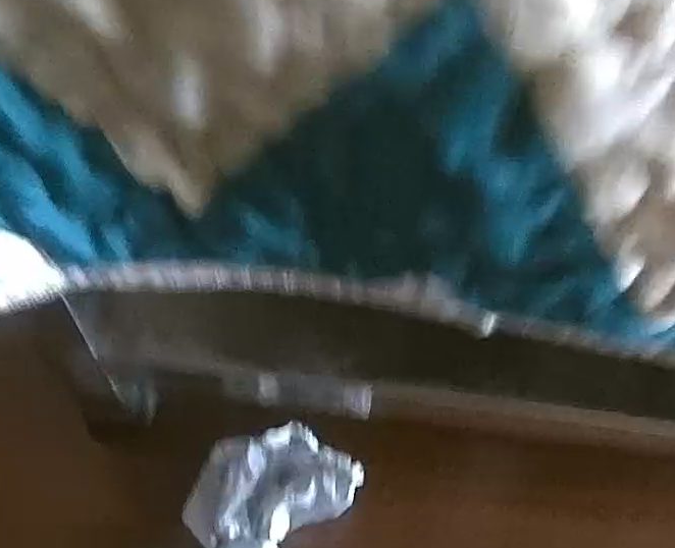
(1) I want to know how far the spot at (651, 539) is from the camera. (in centimeters) Digits only.
Solution: 39.6
(2) How far back from the lens is the spot at (311, 78)? (in centimeters) Digits only.
Solution: 14.6
(3) Need to know how much deeper the spot at (159, 476) is than the spot at (298, 344). (in centimeters) Digits only.
Solution: 7.4
(4) dist the spot at (56, 454) to the spot at (311, 78)? (in centimeters) Digits only.
Solution: 33.6
(5) Camera distance of the spot at (56, 454)? (in centimeters) Digits only.
Solution: 40.7
